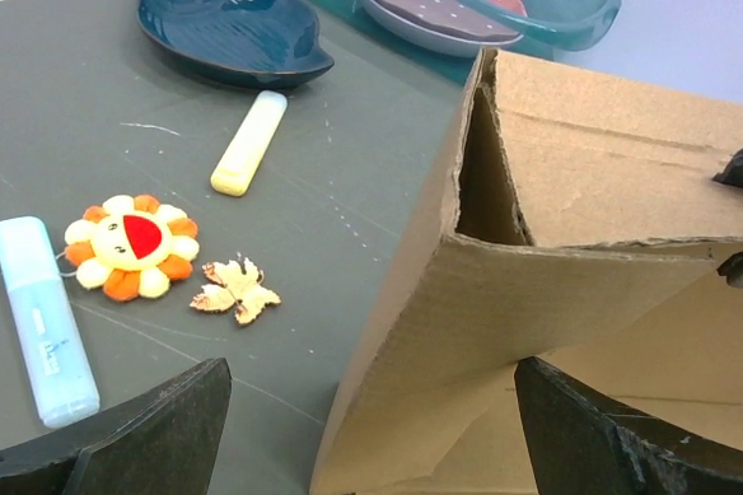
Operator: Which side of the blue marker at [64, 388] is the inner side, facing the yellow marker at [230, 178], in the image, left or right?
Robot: Right
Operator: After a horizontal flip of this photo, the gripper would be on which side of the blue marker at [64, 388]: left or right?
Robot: Left
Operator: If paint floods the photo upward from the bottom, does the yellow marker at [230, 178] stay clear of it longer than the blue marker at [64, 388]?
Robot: Yes
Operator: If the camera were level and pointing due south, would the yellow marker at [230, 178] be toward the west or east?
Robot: East
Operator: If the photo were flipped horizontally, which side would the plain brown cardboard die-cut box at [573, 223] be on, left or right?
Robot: Left
